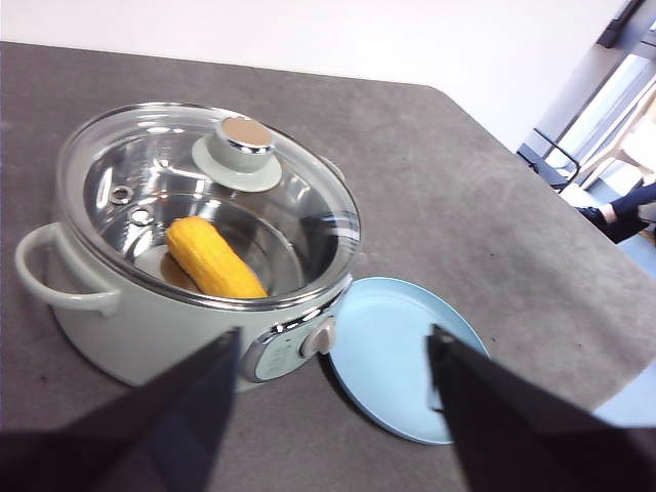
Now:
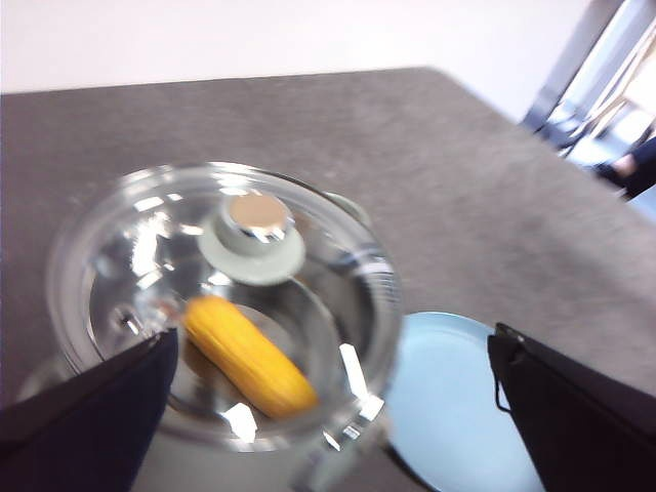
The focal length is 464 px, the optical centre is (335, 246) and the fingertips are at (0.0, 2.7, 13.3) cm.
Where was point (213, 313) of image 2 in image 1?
[195, 227]
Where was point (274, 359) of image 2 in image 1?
[241, 271]
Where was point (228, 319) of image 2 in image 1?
[207, 234]
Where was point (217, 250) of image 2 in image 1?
[206, 160]
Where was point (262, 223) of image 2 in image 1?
[249, 141]
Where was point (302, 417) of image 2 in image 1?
[257, 300]
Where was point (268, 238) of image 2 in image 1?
[251, 149]
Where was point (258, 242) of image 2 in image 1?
[242, 152]
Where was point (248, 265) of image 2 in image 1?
[230, 174]
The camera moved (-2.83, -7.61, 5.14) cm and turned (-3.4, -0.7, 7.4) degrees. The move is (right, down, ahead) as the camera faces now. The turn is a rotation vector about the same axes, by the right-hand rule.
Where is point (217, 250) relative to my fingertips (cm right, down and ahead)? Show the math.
In image 1: (206, 160)
Lens distortion: small
Corrected for the turn = (206, 160) rotated by (3.4, 0.7, -7.4) degrees = (199, 149)
Parallax in y = 149 - 250 = -101 px
Pixels from centre = 149 - 246 = -97 px
Depth = (focal length * move down - pixels from centre * move ahead) / parallax = (464 * (-7.61) - (-97) * 5.14) / (-101) = (-3531.04 - (-498.58)) / (-101) = -3032.46 / (-101) = 30.0 cm
Right of the camera = (x - centre x) * depth / focal length = (217 - 335) * 30.0 / 464 = -7.6 cm
Down from the camera = (y - centre y) * depth / focal length = (250 - 246) * 30.0 / 464 = 0.3 cm
Offset = (right, down, depth) - fingertips = (-7.6, 0.3, 30.0) - (0.0, 2.7, 13.3) = (-7.6, -2.4, 16.7) cm
Between the fingers? no
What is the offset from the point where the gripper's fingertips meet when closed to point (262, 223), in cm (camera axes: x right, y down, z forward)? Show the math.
In image 1: (249, 141)
Lens distortion: small
Corrected for the turn = (249, 141) rotated by (3.4, 0.7, -7.4) degrees = (239, 124)
Parallax in y = 124 - 223 = -99 px
Pixels from centre = 124 - 246 = -122 px
Depth = (focal length * move down - pixels from centre * move ahead) / parallax = (464 * (-7.61) - (-122) * 5.14) / (-99) = (-3531.04 - (-627.08)) / (-99) = -2903.96 / (-99) = 29.3 cm
Right of the camera = (x - centre x) * depth / focal length = (262 - 335) * 29.3 / 464 = -4.6 cm
Down from the camera = (y - centre y) * depth / focal length = (223 - 246) * 29.3 / 464 = -1.5 cm
Offset = (right, down, depth) - fingertips = (-4.6, -1.5, 29.3) - (0.0, 2.7, 13.3) = (-4.6, -4.2, 16.0) cm
Between the fingers? no
